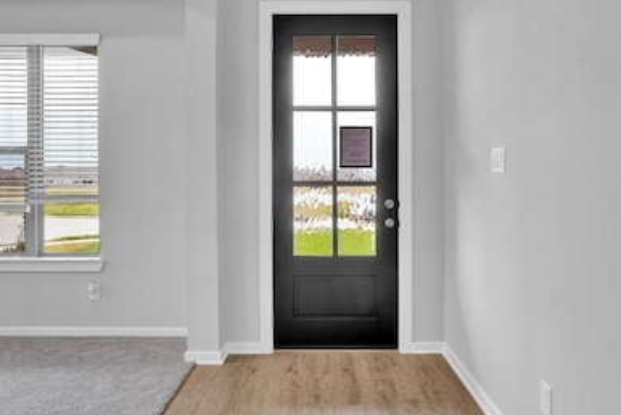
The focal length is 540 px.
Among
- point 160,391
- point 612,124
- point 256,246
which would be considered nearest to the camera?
point 612,124

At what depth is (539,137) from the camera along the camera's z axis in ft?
6.48

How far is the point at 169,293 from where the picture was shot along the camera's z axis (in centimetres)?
397

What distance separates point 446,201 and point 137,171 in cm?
218

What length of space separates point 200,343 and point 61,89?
6.84 ft

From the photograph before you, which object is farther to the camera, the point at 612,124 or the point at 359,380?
the point at 359,380

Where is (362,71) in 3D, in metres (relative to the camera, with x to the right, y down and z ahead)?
(0.35, -0.90, 3.55)

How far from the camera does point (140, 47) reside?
3865 millimetres

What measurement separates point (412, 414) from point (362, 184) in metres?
1.50

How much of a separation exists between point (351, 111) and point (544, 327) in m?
2.00

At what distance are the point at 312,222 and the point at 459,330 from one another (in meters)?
1.14

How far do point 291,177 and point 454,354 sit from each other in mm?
1507

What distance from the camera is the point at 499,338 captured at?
8.14 ft

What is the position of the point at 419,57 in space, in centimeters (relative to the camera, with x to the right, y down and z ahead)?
(71, -99, 349)

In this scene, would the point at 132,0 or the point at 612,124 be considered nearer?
the point at 612,124

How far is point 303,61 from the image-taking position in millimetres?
3561

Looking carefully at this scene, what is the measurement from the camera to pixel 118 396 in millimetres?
2909

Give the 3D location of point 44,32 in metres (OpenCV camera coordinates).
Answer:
(-1.90, -1.25, 3.91)

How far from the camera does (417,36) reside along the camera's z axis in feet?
11.4

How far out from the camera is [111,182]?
155 inches

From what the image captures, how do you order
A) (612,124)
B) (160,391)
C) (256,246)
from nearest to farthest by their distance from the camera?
(612,124)
(160,391)
(256,246)

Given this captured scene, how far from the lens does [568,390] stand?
1.78 m

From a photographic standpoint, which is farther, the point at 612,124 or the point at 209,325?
the point at 209,325
